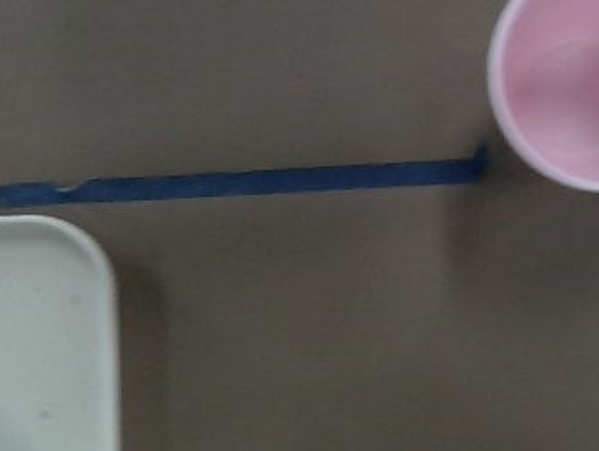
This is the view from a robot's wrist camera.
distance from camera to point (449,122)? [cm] 33.6 centimetres
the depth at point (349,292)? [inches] 13.6 inches
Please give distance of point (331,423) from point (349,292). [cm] 5.5 centimetres
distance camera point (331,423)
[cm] 35.0 centimetres
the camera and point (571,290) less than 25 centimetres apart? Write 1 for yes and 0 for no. 0
